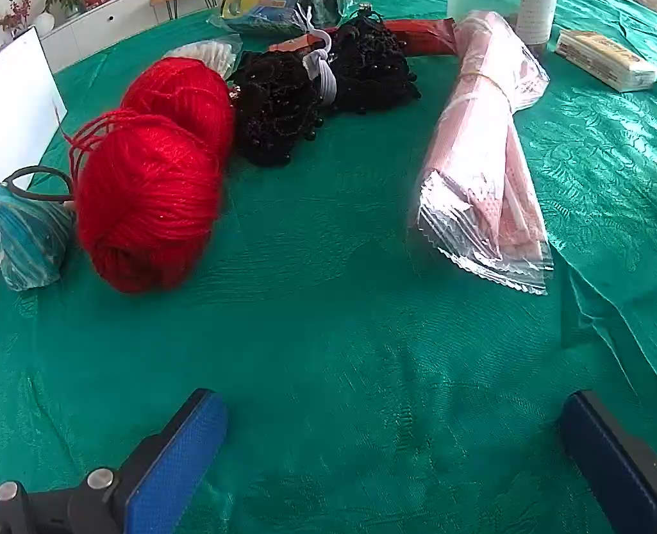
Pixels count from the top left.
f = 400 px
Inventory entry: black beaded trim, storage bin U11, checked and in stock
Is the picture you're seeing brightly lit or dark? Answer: Brightly lit
What's the depth of the green tablecloth seen at (386,351) in this frame? Roughly is fine. Answer: Close to 5 inches.
What's the camera's distance to point (623,483)? Roughly is fine. Answer: Point (623,483) sits about 2 inches away.
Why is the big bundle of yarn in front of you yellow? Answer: The big bundle of yarn isn't yellow; it's red.
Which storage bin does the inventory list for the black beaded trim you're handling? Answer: The inventory lists the black beaded trim in storage bin U11.
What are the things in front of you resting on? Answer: A table covered with a green cloth
